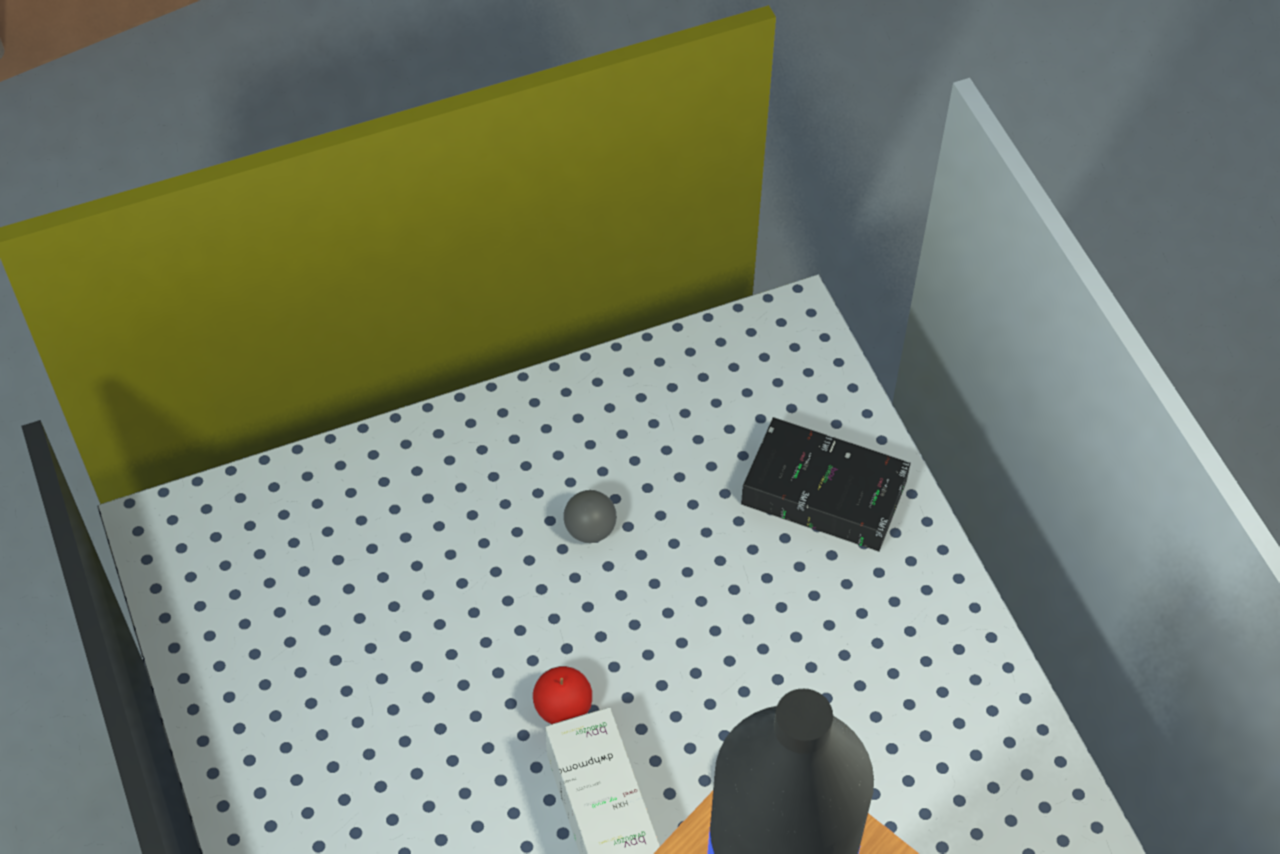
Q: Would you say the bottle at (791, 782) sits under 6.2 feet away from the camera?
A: Yes.
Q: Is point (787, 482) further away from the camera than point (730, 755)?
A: Yes.
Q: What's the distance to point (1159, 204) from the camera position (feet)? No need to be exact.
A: 11 feet.
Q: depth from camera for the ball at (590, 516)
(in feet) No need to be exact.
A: 7 feet.
